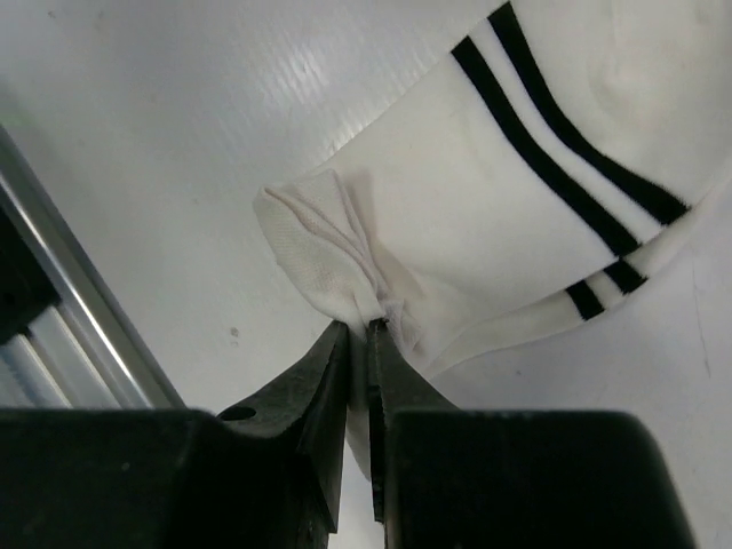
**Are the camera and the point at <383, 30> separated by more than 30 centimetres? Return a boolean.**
False

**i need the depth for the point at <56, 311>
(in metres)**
0.210 metres.

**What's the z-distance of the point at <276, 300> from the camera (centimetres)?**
17.6 centimetres.

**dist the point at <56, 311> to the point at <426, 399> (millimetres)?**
205 millimetres.

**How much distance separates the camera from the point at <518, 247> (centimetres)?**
14.1 centimetres.

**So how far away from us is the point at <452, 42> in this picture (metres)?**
0.138 metres.

